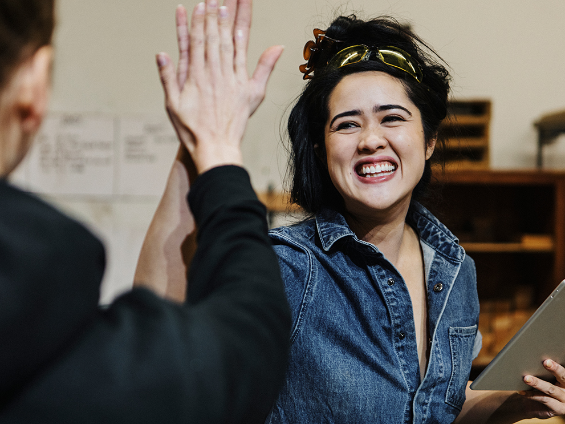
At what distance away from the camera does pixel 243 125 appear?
0.66 m

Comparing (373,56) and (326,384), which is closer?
(326,384)

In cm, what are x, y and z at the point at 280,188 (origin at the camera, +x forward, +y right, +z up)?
(360, -1, 18)

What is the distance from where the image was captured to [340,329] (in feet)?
3.77

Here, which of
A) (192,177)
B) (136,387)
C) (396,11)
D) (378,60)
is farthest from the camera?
(396,11)

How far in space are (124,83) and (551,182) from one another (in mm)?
3074

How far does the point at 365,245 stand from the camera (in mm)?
1223

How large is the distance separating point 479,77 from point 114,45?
272 centimetres

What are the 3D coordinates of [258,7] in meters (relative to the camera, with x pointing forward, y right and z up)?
(3.57, -0.18, 1.53)

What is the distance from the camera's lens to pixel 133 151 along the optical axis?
365cm

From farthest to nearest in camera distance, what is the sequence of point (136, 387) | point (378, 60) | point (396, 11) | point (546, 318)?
point (396, 11)
point (378, 60)
point (546, 318)
point (136, 387)

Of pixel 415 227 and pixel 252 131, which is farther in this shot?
pixel 252 131

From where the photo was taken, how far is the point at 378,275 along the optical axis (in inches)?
48.6

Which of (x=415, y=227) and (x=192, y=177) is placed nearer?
(x=192, y=177)

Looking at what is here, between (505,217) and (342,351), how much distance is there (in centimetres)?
281

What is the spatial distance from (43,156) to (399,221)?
3.20 metres

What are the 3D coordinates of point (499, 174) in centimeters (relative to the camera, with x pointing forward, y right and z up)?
(304, 137, 24)

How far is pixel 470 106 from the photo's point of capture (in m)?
3.22

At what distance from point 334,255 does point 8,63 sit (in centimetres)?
93

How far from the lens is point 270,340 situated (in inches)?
20.0

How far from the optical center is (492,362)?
1126 millimetres

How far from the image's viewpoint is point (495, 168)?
3553 mm

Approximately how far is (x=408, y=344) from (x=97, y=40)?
3357mm
